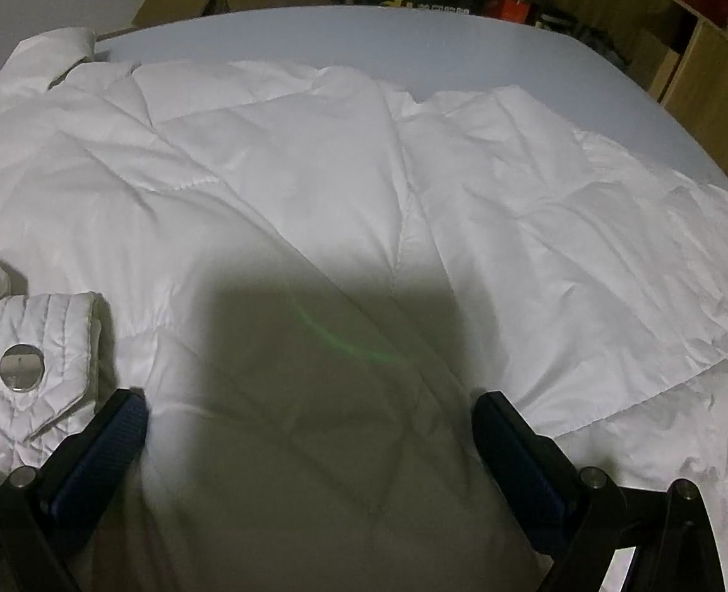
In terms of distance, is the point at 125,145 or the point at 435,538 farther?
the point at 125,145

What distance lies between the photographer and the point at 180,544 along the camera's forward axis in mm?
74

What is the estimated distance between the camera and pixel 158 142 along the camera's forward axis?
15.0 centimetres

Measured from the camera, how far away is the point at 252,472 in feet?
0.290

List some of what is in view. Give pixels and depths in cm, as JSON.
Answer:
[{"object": "metal snap", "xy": [23, 363], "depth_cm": 7.9}, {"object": "white jacket", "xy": [318, 211], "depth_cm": 13.9}]

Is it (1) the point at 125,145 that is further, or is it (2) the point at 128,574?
(1) the point at 125,145

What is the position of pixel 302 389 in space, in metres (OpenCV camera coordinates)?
(-0.016, 0.026, 0.103)

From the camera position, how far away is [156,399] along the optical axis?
94 millimetres

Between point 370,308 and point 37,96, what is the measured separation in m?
0.259

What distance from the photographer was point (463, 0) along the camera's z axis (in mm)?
1032

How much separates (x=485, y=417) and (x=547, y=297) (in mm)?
62

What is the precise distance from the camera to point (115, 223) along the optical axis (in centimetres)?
12.4

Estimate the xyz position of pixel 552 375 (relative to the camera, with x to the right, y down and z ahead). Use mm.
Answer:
(64, 27, 118)

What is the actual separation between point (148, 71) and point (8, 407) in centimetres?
21.8

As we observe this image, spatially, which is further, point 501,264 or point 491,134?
point 491,134

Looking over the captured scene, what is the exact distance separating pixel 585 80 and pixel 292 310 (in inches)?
16.99

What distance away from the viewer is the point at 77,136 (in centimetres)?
14.8

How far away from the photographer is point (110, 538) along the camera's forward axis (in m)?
0.070
